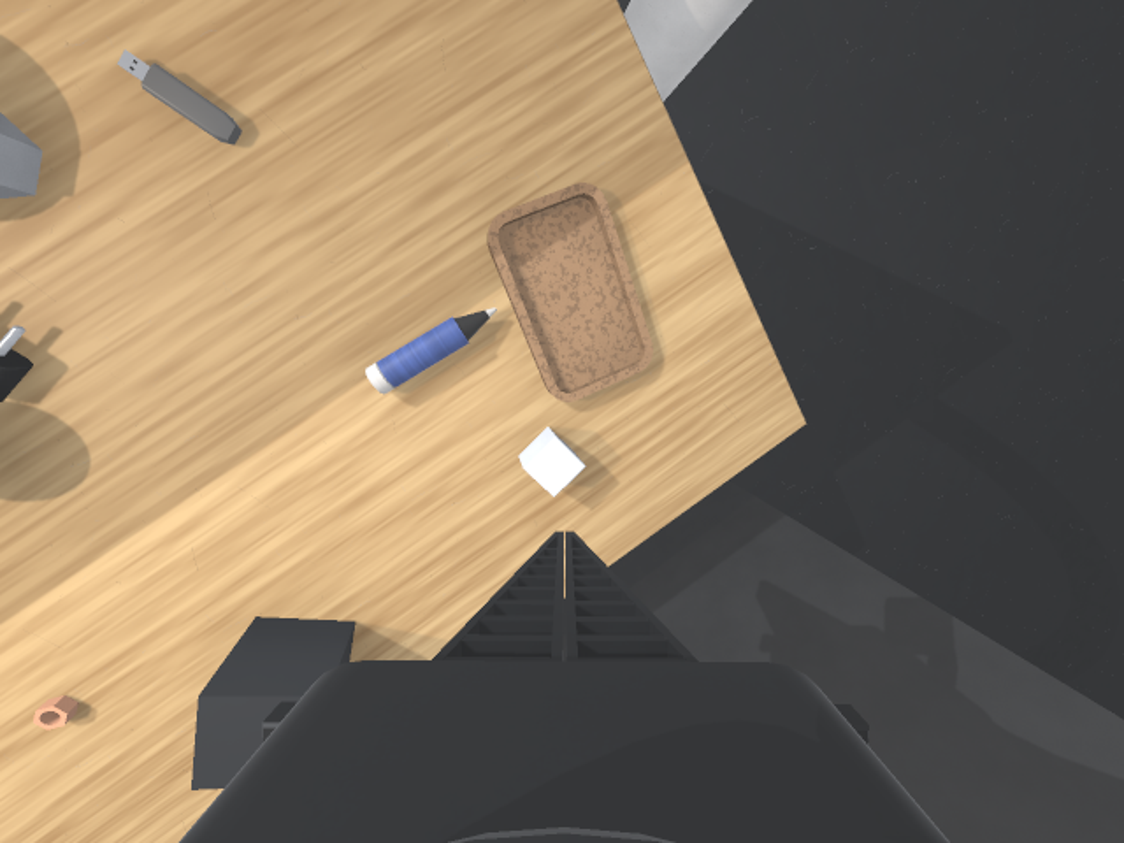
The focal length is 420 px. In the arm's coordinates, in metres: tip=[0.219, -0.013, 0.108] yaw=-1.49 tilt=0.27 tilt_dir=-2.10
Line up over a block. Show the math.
Block: at (550, 462)
Going straight down, the gripper lands at: (522, 450)
Gap right in the picture ≈ 0.015 m
Gap up in the picture ≈ -0.001 m
Picture right, in the arm's axes = (cos(yaw), sin(yaw)) = (cos(-1.49), sin(-1.49)) = (0.081, -0.997)
Picture up, in the arm's axes = (-sin(yaw), cos(yaw)) = (0.997, 0.081)
Move = gap right * picture right + gap up * picture up = 0.015 * (0.081, -0.997) + (-0.001) * (0.997, 0.081) = (0.000, -0.015) m
Goal = tip + move = (0.219, -0.013) + (0.000, -0.015) = (0.219, -0.028) m
Length of the move = sqrt(0.000^2 + (-0.015)^2) = 0.015 m
Lined up to begin with (within 0.02 m)? 0.015 < 0.02, so yes
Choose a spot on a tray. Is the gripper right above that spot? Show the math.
Tray: at (571, 290)
Going straight down, the gripper lands at: (522, 450)
Gap right in the picture ≈ 0.035 m
Gap up in the picture ≈ 0.110 m
Picture right, in the arm's axes = (cos(yaw), sin(yaw)) = (cos(-1.49), sin(-1.49)) = (0.081, -0.997)
Picture up, in the arm's axes = (-sin(yaw), cos(yaw)) = (0.997, 0.081)
Move = gap right * picture right + gap up * picture up = 0.035 * (0.081, -0.997) + 0.110 * (0.997, 0.081) = (0.113, -0.026) m
Goal = tip + move = (0.219, -0.013) + (0.113, -0.026) = (0.332, -0.039) m
Length of the move = sqrt(0.113^2 + (-0.026)^2) = 0.116 m
Lined up (within 0.02 m)? 0.116 >= 0.02, so no
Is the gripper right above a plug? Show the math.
Plug: at (181, 99)
Going straight down, the gripper lands at: (522, 450)
Gap right in the picture ≈ -0.168 m
Gap up in the picture ≈ 0.197 m
Picture right, in the arm's axes = (cos(yaw), sin(yaw)) = (cos(-1.49), sin(-1.49)) = (0.081, -0.997)
Picture up, in the arm's axes = (-sin(yaw), cos(yaw)) = (0.997, 0.081)
Move = gap right * picture right + gap up * picture up = -0.168 * (0.081, -0.997) + 0.197 * (0.997, 0.081) = (0.183, 0.183) m
Goal = tip + move = (0.219, -0.013) + (0.183, 0.183) = (0.402, 0.170) m
Length of the move = sqrt(0.183^2 + 0.183^2) = 0.259 m
Lined up (within 0.02 m)? 0.259 >= 0.02, so no
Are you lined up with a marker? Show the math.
Marker: at (425, 350)
Going straight down, the gripper lands at: (522, 450)
Gap right in the picture ≈ -0.059 m
Gap up in the picture ≈ 0.072 m
Picture right, in the arm's axes = (cos(yaw), sin(yaw)) = (cos(-1.49), sin(-1.49)) = (0.081, -0.997)
Picture up, in the arm's axes = (-sin(yaw), cos(yaw)) = (0.997, 0.081)
Move = gap right * picture right + gap up * picture up = -0.059 * (0.081, -0.997) + 0.072 * (0.997, 0.081) = (0.067, 0.065) m
Goal = tip + move = (0.219, -0.013) + (0.067, 0.065) = (0.286, 0.052) m
Length of the move = sqrt(0.067^2 + 0.065^2) = 0.093 m
Lined up (within 0.02 m)? 0.093 >= 0.02, so no
